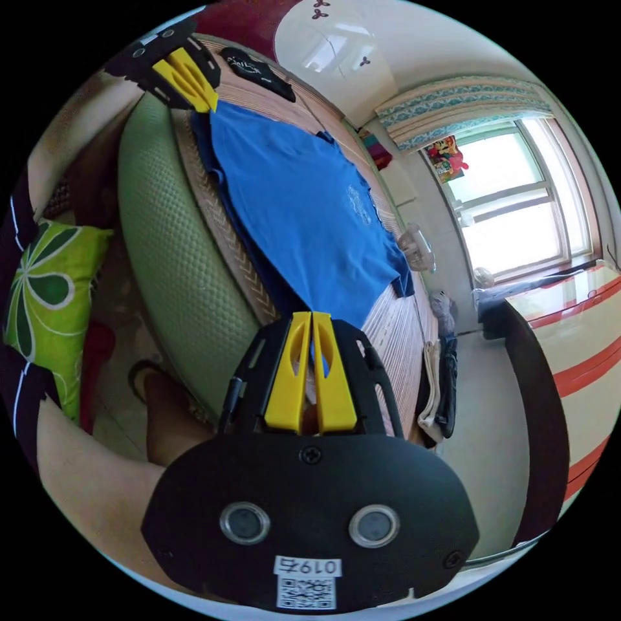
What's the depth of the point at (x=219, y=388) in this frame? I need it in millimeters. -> 247 millimeters
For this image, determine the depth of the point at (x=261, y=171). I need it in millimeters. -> 298 millimeters
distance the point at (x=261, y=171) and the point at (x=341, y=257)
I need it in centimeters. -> 27.5 centimeters
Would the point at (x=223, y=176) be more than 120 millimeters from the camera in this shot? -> yes
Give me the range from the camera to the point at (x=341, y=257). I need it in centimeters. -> 44.5 centimeters
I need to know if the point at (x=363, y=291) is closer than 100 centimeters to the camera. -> yes
